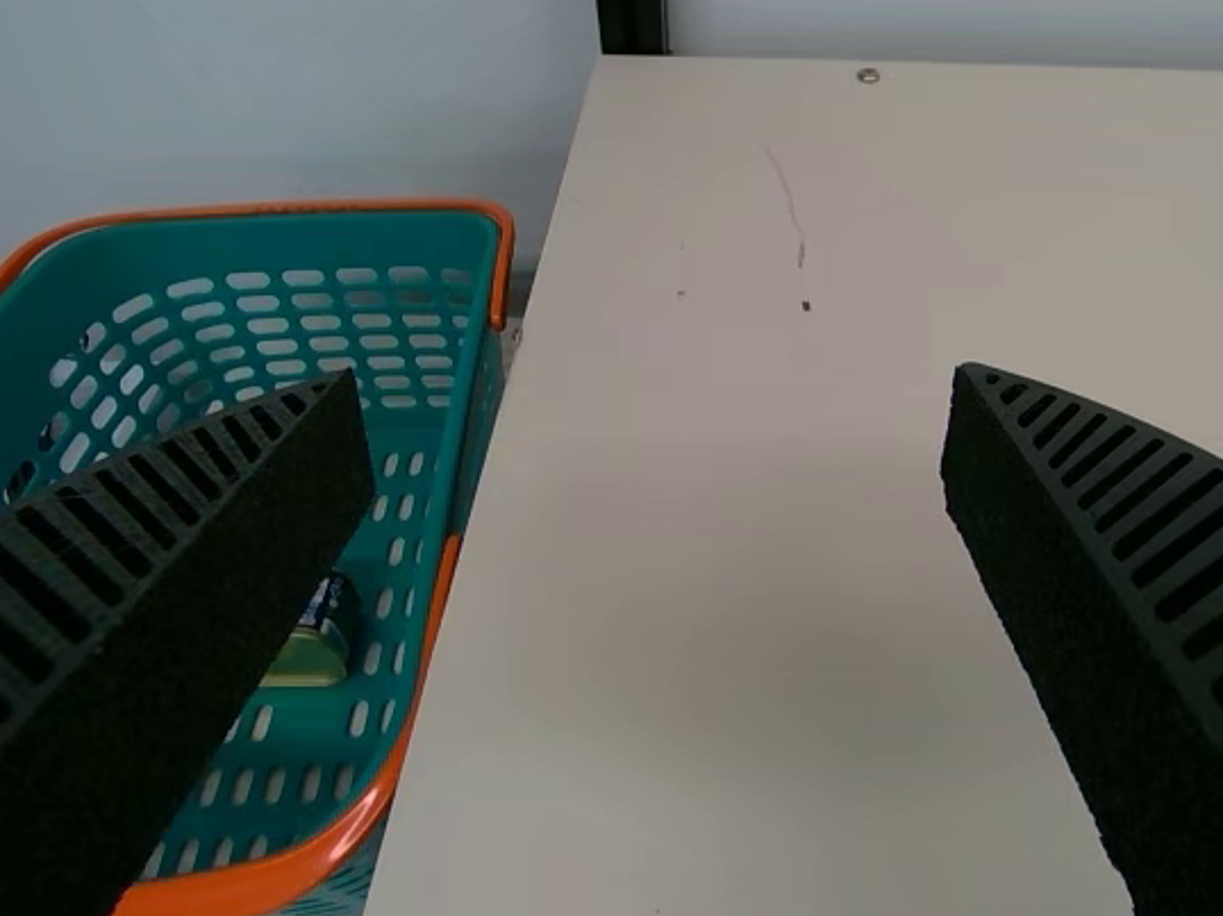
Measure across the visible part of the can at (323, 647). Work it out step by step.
Actual size ≈ 6.1 cm
Edge pixels: (300, 687), (355, 595)
Size in the image = √((355 − 300)² + (687 − 595)²) = 107 px
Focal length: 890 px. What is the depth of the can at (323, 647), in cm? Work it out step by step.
Distance = focal length × actual size ÷ size in the image = 890 × 6.1 ÷ 107 = 50.7 cm
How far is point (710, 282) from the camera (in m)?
0.42
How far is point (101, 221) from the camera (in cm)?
51.2
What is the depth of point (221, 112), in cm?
64.6
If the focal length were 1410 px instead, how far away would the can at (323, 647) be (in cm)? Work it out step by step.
Distance = focal length × actual size ÷ size in the image = 1410 × 6.1 ÷ 107 = 80.4 cm
